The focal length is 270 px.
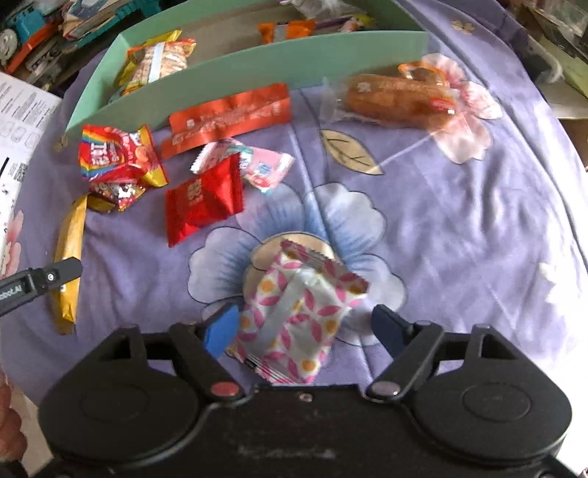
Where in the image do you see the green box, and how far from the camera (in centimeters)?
(257,70), 20.7 centimeters

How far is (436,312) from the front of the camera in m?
0.158

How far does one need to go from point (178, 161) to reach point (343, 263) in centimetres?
16.8

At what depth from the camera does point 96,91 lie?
9.29 inches

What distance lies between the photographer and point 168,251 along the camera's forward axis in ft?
0.627

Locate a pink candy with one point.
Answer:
(264, 166)

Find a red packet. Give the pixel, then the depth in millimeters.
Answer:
[201,199], 178 millimeters

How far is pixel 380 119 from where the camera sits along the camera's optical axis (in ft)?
0.672

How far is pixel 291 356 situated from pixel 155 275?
0.125 meters

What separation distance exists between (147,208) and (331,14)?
31.9 centimetres

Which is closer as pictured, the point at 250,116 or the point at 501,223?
the point at 501,223

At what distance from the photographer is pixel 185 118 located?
0.231 meters

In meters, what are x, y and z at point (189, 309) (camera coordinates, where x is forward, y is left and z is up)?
(0.176, 0.081, -0.047)

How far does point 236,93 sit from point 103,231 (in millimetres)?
181

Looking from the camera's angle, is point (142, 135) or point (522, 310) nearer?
point (522, 310)

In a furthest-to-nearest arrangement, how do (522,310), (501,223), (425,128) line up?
(425,128) > (501,223) > (522,310)

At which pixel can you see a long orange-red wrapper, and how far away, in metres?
[227, 118], 0.207 metres

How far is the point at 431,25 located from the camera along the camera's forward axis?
0.874 ft

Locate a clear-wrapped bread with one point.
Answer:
(397, 97)

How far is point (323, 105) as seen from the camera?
224 millimetres

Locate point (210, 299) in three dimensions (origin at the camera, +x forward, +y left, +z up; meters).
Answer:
(0.177, 0.065, -0.039)

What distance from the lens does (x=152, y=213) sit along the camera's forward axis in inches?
8.01

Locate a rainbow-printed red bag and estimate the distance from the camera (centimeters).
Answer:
(117, 154), 18.5 centimeters
